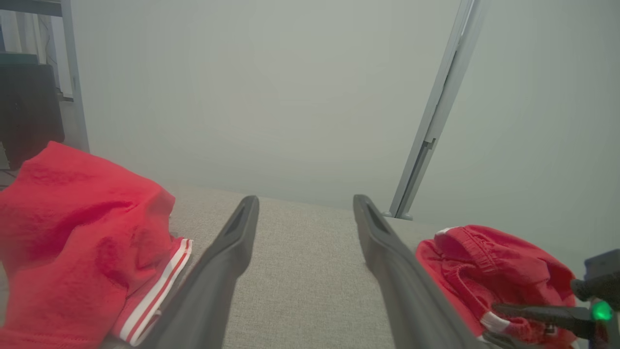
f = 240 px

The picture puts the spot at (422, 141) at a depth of 28.0 in.
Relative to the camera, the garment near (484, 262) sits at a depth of 10.3 in.
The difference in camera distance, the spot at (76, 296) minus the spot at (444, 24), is -17.4 in.
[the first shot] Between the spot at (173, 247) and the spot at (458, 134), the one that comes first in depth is the spot at (173, 247).
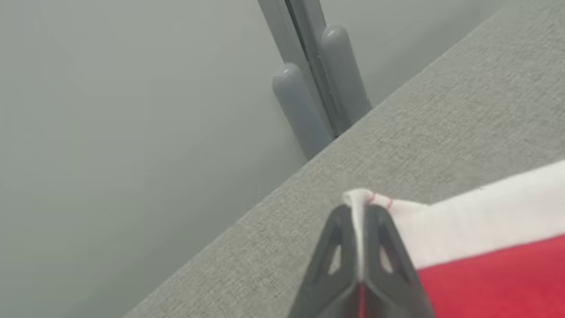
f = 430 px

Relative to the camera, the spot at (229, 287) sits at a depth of 7.4 in.
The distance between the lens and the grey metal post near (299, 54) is 19.3 in.
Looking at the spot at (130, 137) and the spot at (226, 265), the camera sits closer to the spot at (226, 265).
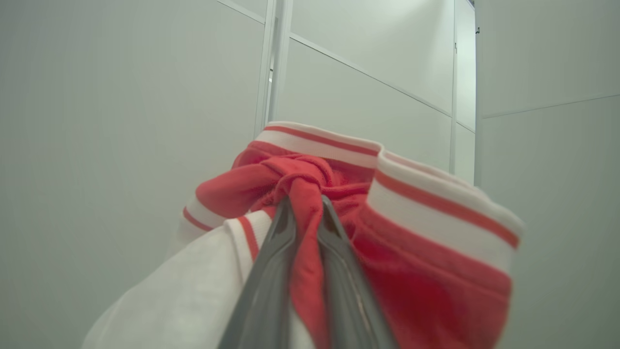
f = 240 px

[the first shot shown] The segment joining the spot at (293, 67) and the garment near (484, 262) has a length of 22.7 in.
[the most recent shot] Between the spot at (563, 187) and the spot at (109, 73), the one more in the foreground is the spot at (109, 73).
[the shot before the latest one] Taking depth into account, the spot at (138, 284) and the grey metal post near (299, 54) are 11.9 in apart.
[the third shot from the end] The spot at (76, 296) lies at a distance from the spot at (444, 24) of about 32.2 in.
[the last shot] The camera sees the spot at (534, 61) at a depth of 41.0 in.
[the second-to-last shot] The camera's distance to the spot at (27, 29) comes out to 13.1 in.
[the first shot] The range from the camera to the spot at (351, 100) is 26.1 in.
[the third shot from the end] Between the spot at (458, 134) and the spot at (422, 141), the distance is 4.3 in.
